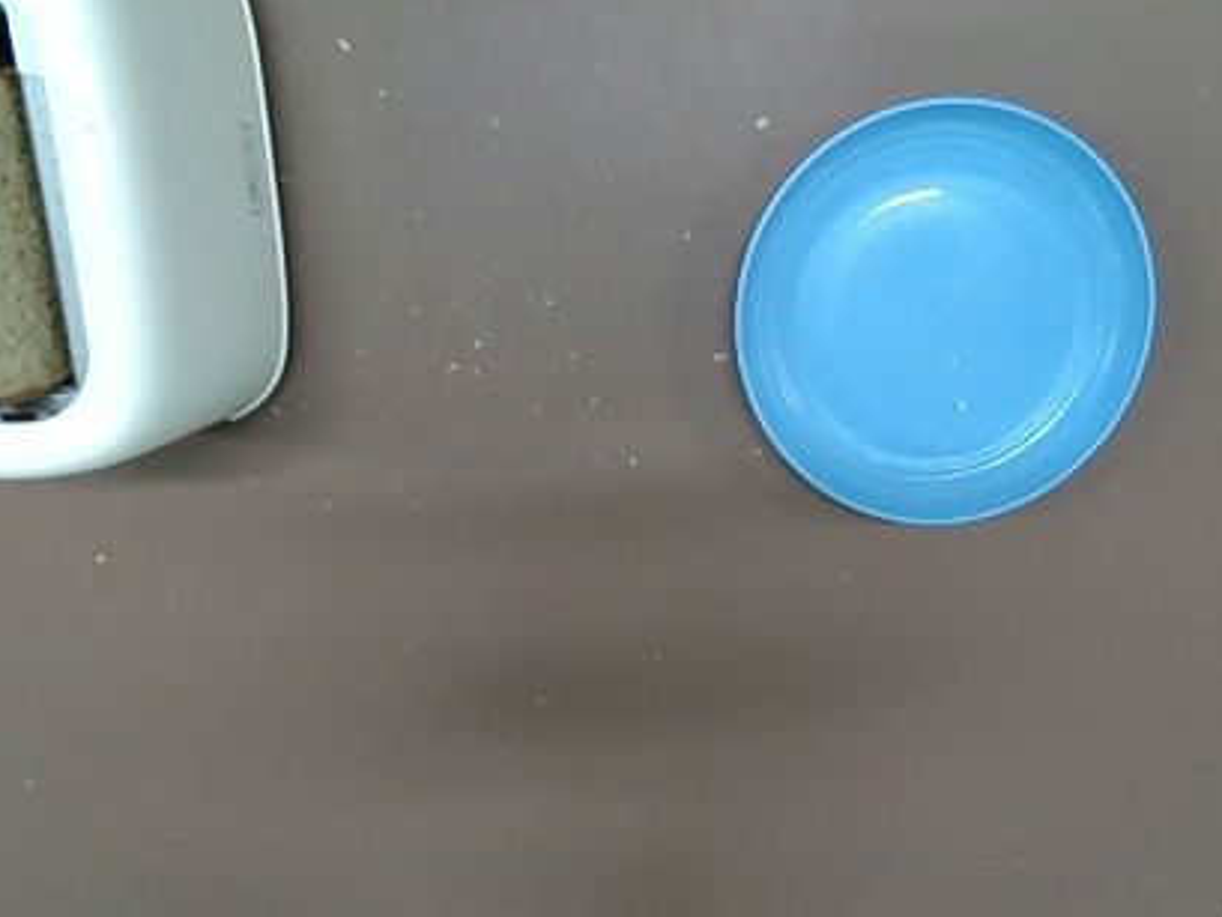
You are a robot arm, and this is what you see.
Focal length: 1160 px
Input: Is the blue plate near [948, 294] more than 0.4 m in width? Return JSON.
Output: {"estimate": false}
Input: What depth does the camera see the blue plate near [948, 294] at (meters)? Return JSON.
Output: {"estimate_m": 0.56}
